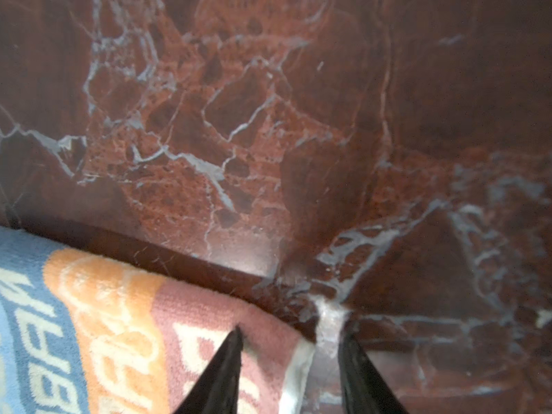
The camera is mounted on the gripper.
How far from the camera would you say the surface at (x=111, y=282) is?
approximately 11.2 cm
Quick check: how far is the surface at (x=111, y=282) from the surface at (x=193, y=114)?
approximately 8.2 cm
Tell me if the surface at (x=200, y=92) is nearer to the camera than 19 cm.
yep
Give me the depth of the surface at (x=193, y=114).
approximately 9.1 cm
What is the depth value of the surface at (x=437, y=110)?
approximately 6.6 cm
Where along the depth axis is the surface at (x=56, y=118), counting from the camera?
approximately 11.5 cm
